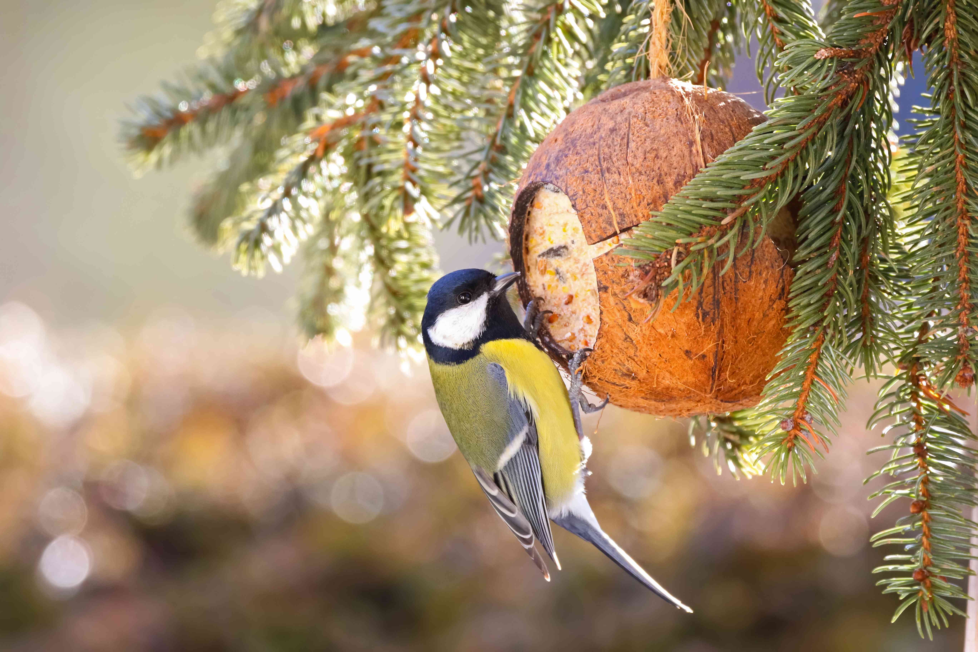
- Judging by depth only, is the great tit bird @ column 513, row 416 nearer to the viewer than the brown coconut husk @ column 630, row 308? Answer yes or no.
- no
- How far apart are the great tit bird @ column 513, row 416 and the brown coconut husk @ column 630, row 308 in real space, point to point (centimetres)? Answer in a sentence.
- The great tit bird @ column 513, row 416 and the brown coconut husk @ column 630, row 308 are 10.5 centimetres apart.
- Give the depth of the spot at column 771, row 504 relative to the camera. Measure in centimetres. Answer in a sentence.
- The spot at column 771, row 504 sits 56.0 centimetres from the camera.
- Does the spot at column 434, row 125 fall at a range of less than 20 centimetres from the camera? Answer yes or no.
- no
